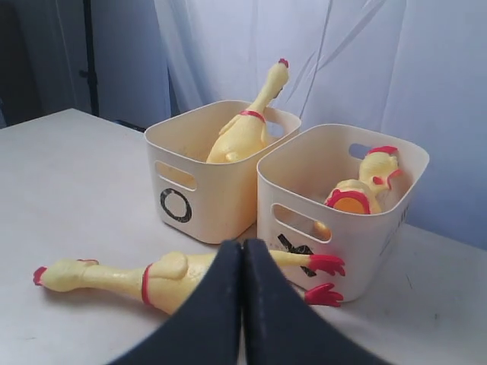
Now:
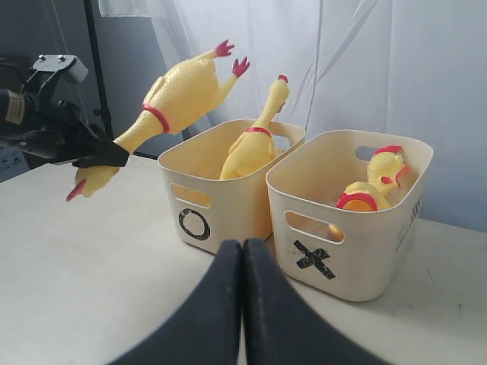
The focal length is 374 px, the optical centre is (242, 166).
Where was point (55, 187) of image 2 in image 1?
[31, 148]
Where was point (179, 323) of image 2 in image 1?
on the gripper
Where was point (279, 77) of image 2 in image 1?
[280, 61]
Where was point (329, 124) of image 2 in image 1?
[325, 116]
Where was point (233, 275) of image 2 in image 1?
on the gripper
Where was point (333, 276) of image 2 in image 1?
[314, 274]
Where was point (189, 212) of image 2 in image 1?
[172, 192]
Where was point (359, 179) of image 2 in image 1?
[351, 176]
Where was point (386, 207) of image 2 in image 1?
[378, 210]
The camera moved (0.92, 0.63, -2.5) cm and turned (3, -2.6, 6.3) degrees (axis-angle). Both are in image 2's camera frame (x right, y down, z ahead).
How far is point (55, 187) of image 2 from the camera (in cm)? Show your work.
In image 1: (31, 148)
Lens distortion: small
Without the rotation = (31, 148) rotated by (-3, 2.6, -6.3) degrees = (53, 190)
Disparity in y = 190 - 187 = 3 px, too small to triangulate
Depth by eye ≈ 85.5 cm
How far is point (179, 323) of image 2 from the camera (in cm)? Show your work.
In image 1: it moves with the camera, so can't triangulate
Depth by eye ≈ 7.3 cm
